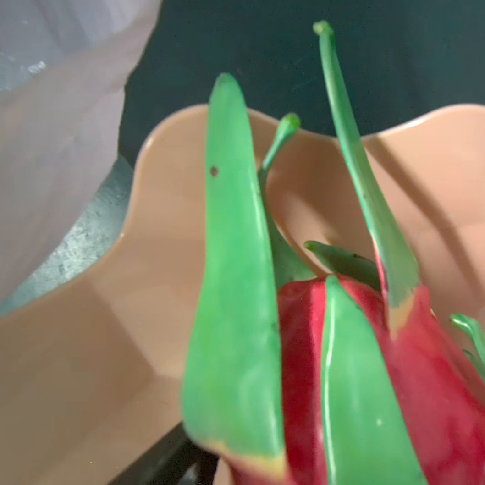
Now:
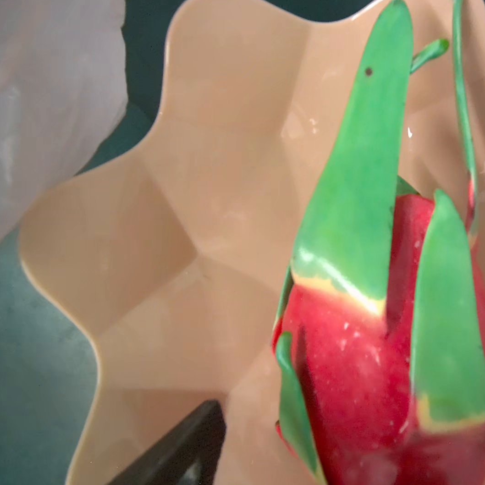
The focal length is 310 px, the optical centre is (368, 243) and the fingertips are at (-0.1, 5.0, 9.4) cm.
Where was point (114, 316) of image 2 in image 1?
[37, 470]
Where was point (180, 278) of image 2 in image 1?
[131, 410]
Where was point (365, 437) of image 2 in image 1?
out of view
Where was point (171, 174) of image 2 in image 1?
[129, 295]
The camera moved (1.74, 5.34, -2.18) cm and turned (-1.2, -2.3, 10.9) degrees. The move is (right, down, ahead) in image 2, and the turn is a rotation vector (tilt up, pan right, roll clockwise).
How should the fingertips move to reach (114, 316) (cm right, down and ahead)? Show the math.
In image 1: (37, 470)
Lens distortion: small
Corrected for the turn = (37, 470) rotated by (1.2, 2.3, -10.9) degrees = (112, 506)
Disparity in y = 506 - 316 = 190 px
Pixels from centre = 506 - 243 = 263 px
Depth = (focal length * move down - pixels from centre * move ahead) / disparity = (310 * 5.34 - 263 * (-2.18)) / 190 = (1655.4 - (-573.34)) / 190 = 2228.74 / 190 = 11.7 cm
Right of the camera: about -9.7 cm
Down from the camera: about 2.6 cm
From the fingertips = (right, down, depth) - fingertips = (-9.7, 2.6, 11.7) - (-0.1, 5.0, 9.4) = (-9.6, -2.4, 2.3) cm
Between the fingers? no
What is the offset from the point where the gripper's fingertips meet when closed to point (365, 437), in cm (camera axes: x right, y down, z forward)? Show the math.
In image 1: out of view, so can't triangulate
Depth: about 8.1 cm
Right of the camera: about -0.1 cm
Down from the camera: about 4.8 cm
From the fingertips = (right, down, depth) - fingertips = (-0.1, 4.8, 8.1) - (-0.1, 5.0, 9.4) = (0.0, -0.2, -1.3) cm
Between the fingers? yes
